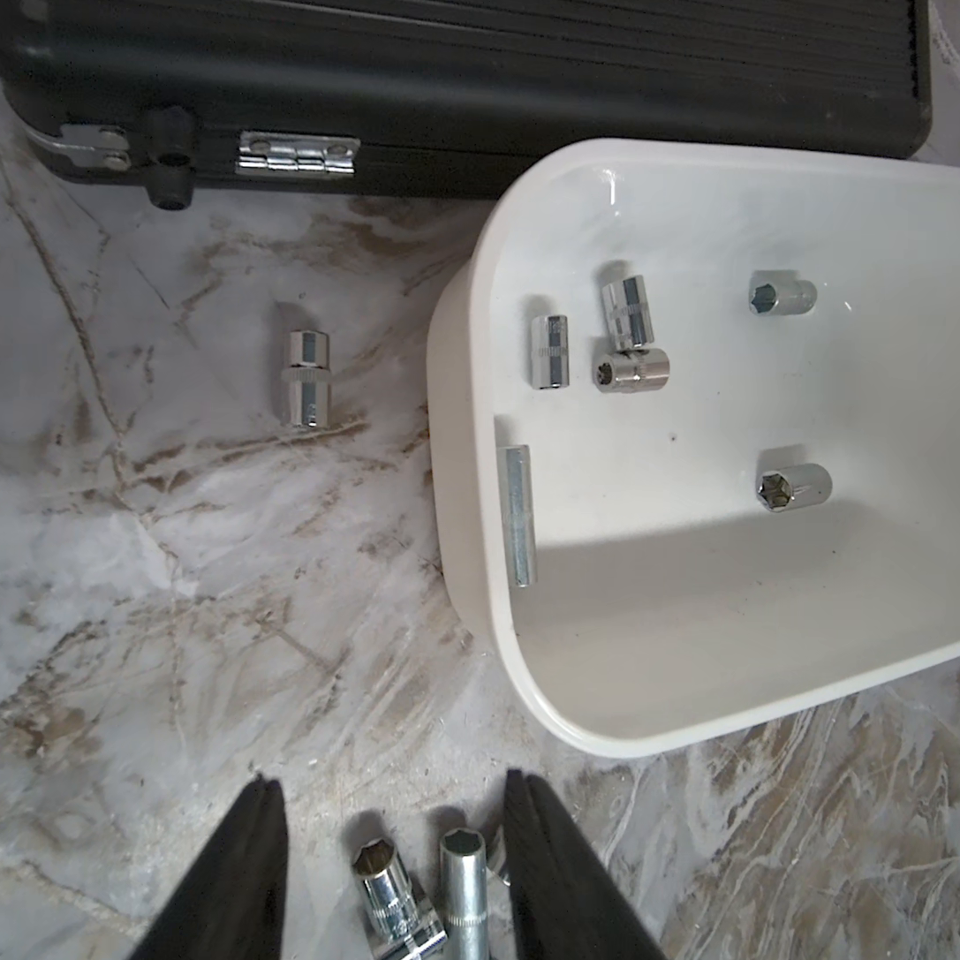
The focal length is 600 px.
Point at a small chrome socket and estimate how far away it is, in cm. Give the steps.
Pixel: (635, 370)
Edges: (593, 376), (669, 367)
Span in pixels = √((669 - 593)² + (376 - 367)²) = 77 px
Physical span ≈ 3.1 cm
Depth = focal length · physical span / span in pixels = 600 · 3.1 / 77 = 24.2 cm
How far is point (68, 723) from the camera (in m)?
0.183
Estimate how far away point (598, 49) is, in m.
0.167
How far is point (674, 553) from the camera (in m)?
0.253
